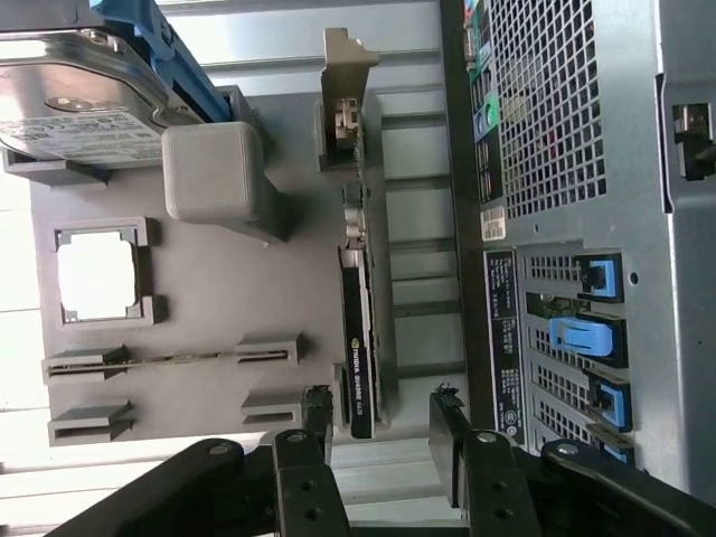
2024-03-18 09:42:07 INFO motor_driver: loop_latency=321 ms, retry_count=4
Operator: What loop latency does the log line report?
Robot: 321 ms
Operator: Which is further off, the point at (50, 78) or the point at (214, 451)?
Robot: the point at (50, 78)
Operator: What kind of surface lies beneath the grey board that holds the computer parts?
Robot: The grey board rests on a light-coloured surface with parallel grooves or slats.
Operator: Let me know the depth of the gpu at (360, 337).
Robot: 20.1 cm
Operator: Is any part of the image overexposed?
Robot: Yes, the bright square on the left is overexposed.
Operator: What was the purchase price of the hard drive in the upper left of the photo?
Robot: The purchase price of the hard drive cannot be determined from the photo.
